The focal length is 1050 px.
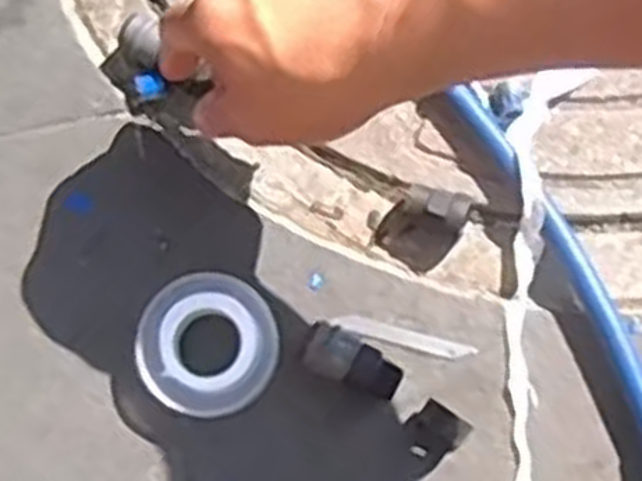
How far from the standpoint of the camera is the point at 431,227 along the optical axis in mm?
572

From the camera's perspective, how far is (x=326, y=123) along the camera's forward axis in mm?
452

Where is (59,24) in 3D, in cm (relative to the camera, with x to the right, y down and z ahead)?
(-15.5, -12.8, 61.5)

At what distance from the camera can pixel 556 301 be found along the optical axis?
569 millimetres

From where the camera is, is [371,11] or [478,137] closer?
[371,11]

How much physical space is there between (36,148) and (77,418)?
0.504 ft

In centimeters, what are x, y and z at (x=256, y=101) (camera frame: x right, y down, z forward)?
(-2.8, -6.1, 45.7)

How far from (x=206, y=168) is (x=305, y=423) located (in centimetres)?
15.2

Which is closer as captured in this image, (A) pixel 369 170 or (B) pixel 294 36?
(B) pixel 294 36

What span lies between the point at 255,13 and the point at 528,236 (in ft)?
0.685

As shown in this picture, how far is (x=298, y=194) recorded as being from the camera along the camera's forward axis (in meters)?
0.594

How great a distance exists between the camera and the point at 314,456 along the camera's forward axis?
0.553 meters

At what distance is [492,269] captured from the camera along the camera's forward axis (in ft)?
1.902

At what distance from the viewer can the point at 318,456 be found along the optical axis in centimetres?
55.4

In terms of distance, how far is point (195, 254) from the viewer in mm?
582

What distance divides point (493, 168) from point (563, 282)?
0.074 meters

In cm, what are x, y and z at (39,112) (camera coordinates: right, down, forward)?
(-16.2, -7.4, 60.2)

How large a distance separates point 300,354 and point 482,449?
0.106 m

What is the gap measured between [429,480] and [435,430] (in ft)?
0.097

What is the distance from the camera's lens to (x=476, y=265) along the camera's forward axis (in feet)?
1.905
